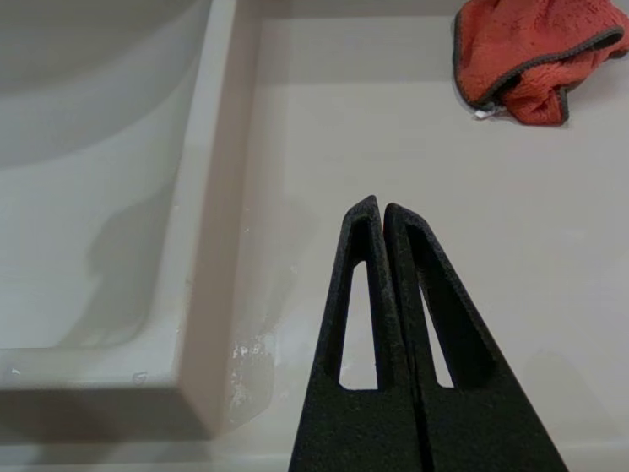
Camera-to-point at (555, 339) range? That's 24.8 centimetres.
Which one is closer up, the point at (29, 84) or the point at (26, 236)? It's the point at (26, 236).
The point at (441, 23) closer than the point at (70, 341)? no
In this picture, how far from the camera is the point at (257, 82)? The depth is 36.7 centimetres.
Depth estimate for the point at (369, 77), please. Estimated at 36.4 centimetres.
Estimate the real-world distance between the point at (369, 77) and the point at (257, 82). About 7.5 centimetres.
